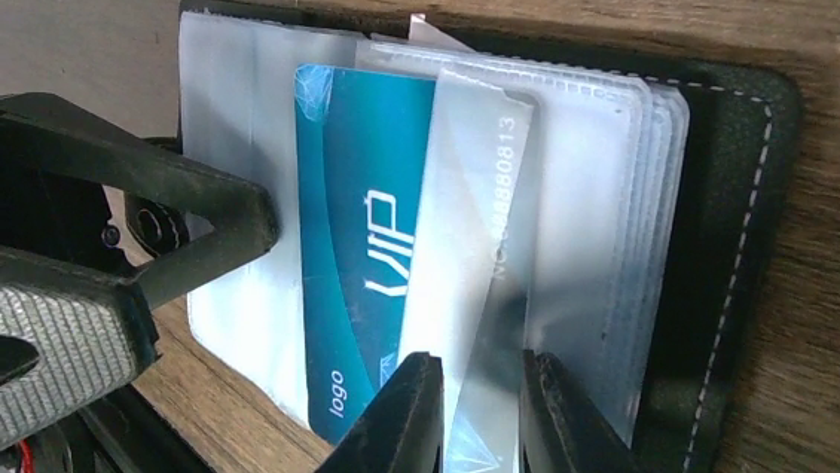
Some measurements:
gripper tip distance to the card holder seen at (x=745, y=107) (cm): 5.9
